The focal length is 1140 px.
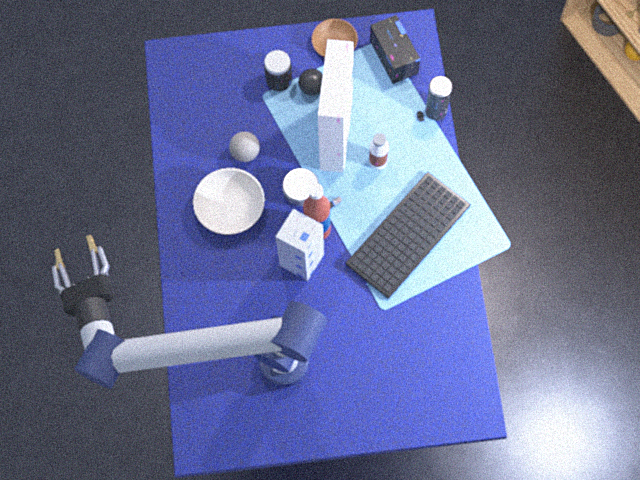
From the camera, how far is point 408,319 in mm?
2574

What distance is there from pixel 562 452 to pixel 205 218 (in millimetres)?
1301

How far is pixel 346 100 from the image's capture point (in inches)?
97.02

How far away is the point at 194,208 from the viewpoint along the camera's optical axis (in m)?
2.632

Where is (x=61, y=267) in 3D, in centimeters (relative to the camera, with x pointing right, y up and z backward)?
(-54.2, -5.8, -239.6)

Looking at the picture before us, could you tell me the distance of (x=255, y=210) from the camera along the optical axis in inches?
104.59

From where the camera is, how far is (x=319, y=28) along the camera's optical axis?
2818mm

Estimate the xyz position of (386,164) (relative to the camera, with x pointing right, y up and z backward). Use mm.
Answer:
(157, 179, -2704)

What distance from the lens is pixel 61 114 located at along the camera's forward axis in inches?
143.65

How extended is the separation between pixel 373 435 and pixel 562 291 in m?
1.142

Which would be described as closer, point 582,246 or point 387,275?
point 387,275

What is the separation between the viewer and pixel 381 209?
266.6cm

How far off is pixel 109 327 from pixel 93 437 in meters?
1.084

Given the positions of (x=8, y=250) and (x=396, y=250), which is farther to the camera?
(x=8, y=250)

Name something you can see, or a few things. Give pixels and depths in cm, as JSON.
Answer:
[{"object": "box", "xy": [394, 49], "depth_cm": 272.8}, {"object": "jar", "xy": [278, 71], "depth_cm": 268.9}]

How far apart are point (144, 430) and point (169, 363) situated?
1107mm

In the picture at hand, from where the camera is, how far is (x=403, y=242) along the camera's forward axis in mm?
2618

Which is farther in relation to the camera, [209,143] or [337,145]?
[209,143]
